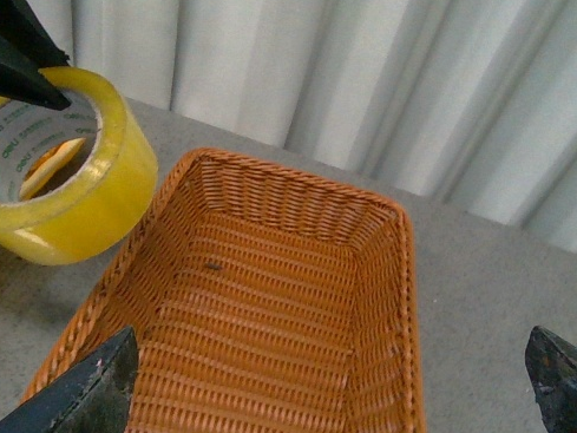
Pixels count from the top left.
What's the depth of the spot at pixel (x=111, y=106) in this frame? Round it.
Approximately 26 centimeters
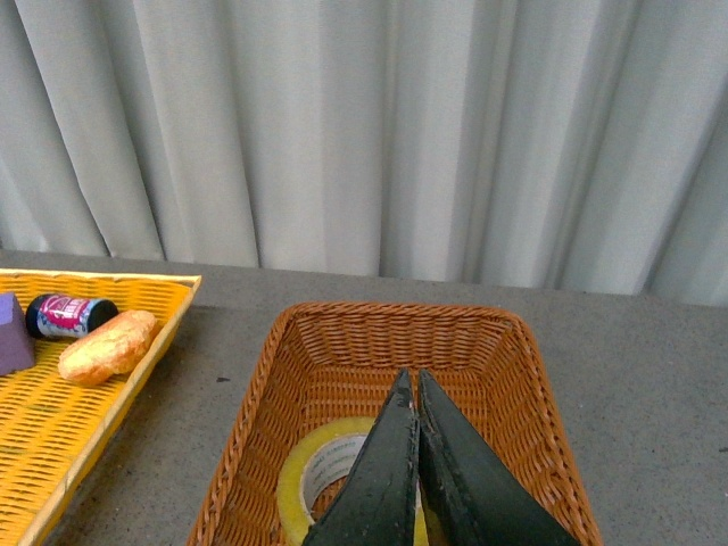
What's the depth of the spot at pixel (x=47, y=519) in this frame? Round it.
Approximately 29 centimeters
